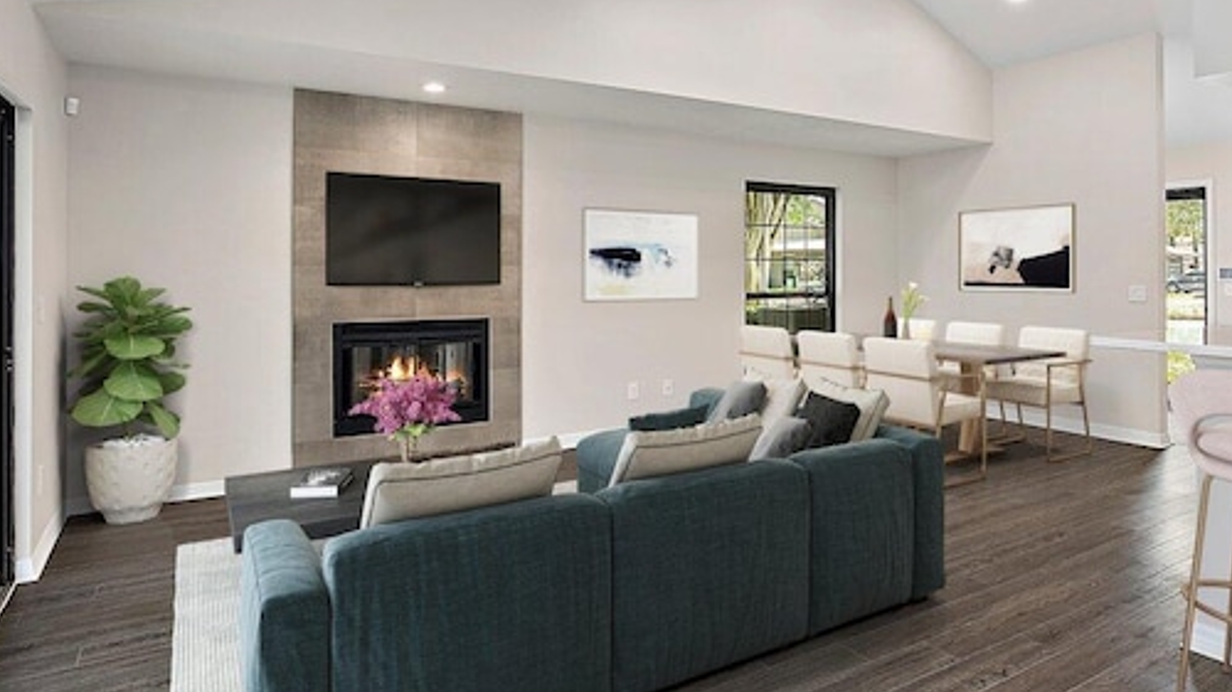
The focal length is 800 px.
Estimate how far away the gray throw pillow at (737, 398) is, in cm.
414.1
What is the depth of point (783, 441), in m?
3.262
